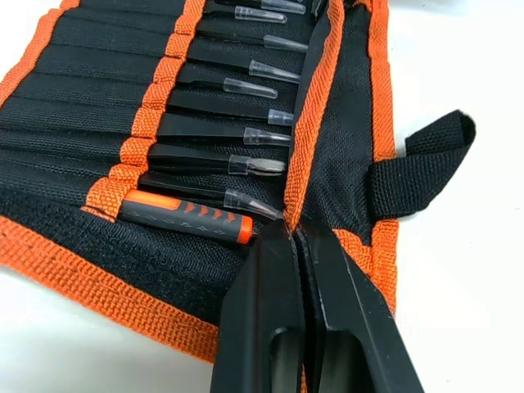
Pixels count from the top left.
For a 31 mm opening, is the black strap narrow enough? Reply YES or NO. -> YES.
what depth is the black strap at
Answer in a sentence. -> It's about 111 mm away.
